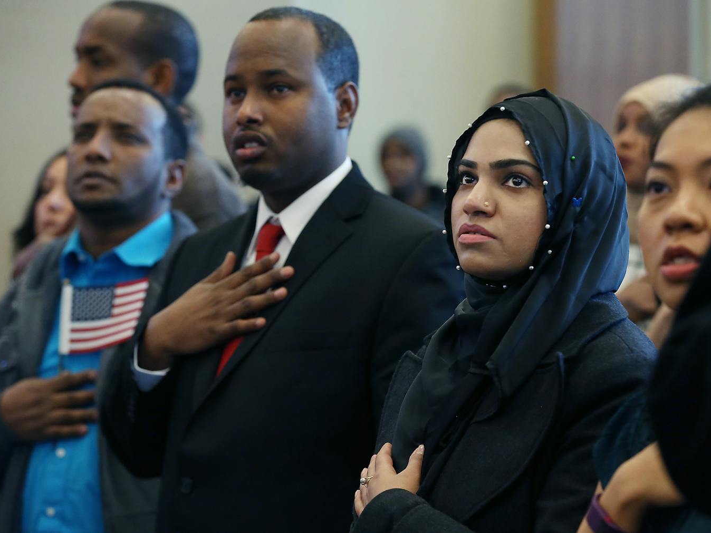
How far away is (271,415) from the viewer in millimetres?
2072

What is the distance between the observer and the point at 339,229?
7.37ft

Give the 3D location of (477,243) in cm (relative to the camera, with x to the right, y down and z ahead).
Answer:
(21, -4, 164)

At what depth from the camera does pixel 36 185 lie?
445 cm

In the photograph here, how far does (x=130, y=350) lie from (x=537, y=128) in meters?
1.26

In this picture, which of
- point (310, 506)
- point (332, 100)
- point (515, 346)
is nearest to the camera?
point (515, 346)

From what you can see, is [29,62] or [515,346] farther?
[29,62]

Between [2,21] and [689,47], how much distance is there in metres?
4.75

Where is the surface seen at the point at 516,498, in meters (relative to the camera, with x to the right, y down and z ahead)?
(0.25, 0.36, 1.46)

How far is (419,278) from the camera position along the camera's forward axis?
2118mm

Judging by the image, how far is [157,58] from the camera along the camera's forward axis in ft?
11.8

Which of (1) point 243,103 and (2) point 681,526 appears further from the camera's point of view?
(1) point 243,103

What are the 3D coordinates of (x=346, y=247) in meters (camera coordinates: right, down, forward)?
(-0.02, -0.04, 2.22)

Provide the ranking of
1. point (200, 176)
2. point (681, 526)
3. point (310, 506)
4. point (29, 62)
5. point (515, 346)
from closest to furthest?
point (681, 526) → point (515, 346) → point (310, 506) → point (200, 176) → point (29, 62)

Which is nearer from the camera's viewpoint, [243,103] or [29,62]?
[243,103]

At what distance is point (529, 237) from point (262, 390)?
2.54 feet

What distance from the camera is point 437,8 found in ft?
22.2

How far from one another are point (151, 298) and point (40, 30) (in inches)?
176

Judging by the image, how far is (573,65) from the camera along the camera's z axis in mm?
6546

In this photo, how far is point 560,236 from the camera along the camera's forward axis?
1589 millimetres

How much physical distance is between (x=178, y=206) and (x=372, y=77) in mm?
3547

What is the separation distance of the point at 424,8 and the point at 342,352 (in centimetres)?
514

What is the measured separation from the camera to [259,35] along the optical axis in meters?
2.37
